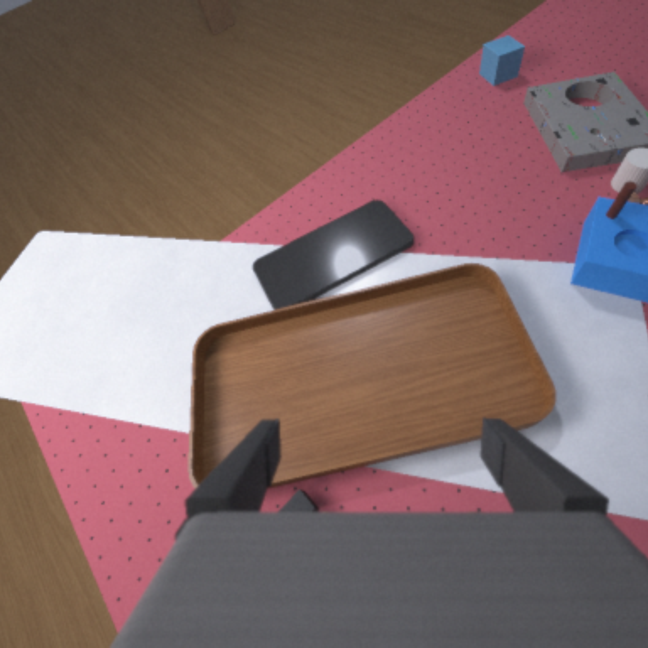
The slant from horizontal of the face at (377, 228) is 0°.
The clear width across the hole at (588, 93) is 0.050 m.
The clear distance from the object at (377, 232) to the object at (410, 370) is 0.005 m.
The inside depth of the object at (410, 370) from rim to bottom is 0.017 m.
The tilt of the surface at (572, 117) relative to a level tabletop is 0°.
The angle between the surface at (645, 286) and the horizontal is 90°.
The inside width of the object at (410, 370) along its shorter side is 0.139 m.
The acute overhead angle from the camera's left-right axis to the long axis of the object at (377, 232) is 26°.
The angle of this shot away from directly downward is 32°.
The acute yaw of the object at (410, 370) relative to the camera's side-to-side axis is 9°.
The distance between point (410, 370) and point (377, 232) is 0.153 m.
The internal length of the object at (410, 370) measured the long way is 0.270 m.
